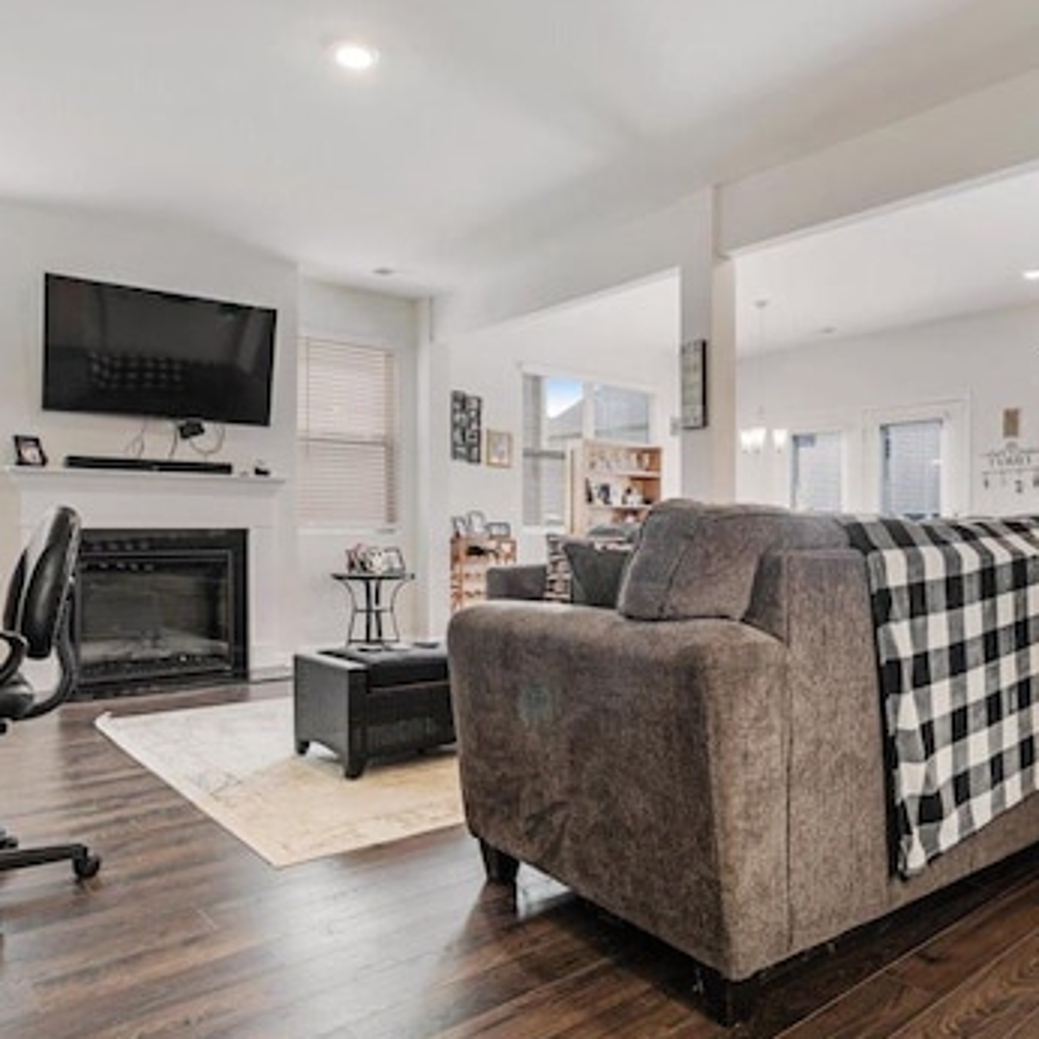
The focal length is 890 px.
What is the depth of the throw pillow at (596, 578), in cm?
219.3
